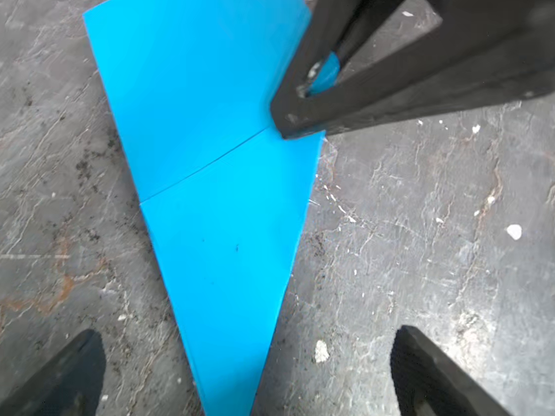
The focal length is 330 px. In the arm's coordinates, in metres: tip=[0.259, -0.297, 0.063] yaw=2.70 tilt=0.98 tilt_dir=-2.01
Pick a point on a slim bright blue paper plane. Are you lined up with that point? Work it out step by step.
Slim bright blue paper plane: pixel (195, 40)
Where the gripper would land if lowered vertically: (246, 357)
Offset right in the picture ~ -0.023 m
Offset up in the picture ~ 0.119 m
Picture right, in the arm's axes = (cos(yaw), sin(yaw)) = (cos(2.70), sin(2.70)) = (-0.904, 0.427)
Picture up, in the arm's axes = (-sin(yaw), cos(yaw)) = (-0.427, -0.904)
Move = offset right * picture right + offset up * picture up = -0.023 * (-0.904, 0.427) + 0.119 * (-0.427, -0.904) = (-0.030, -0.117) m
Target = tip + move = (0.259, -0.297) + (-0.030, -0.117) = (0.229, -0.414) m
Distance to move = sqrt((-0.030)**2 + (-0.117)**2) = 0.121 m
Lined up (within 0.02 m)? 0.121 >= 0.02, so no
